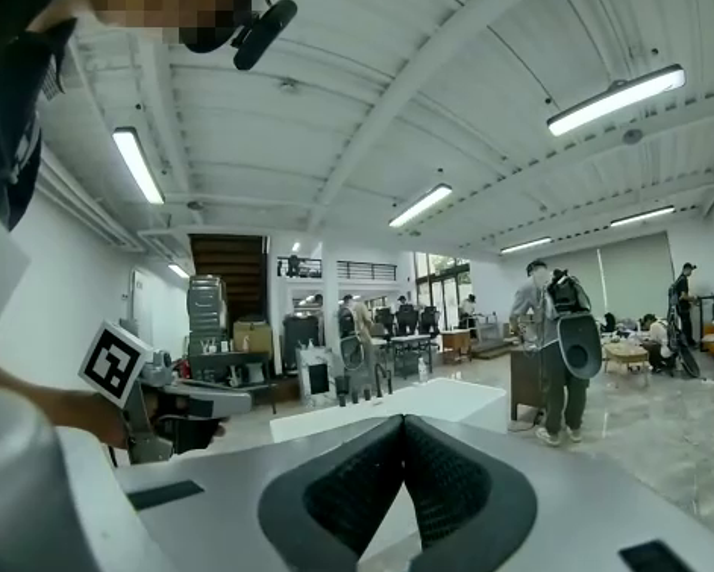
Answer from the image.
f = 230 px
Q: Quick one: how much further out is the spot at 426,158 than the spot at 572,414?
A) 0.17 m
B) 0.64 m
C) 0.33 m
D) 1.24 m
A: D
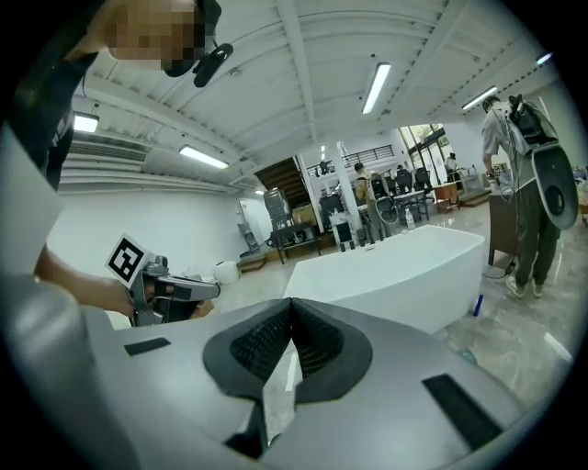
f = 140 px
Q: Quick one: how much further out is the spot at 186,209 than the spot at 217,301?
A) 1.07 m
B) 0.65 m
A: B
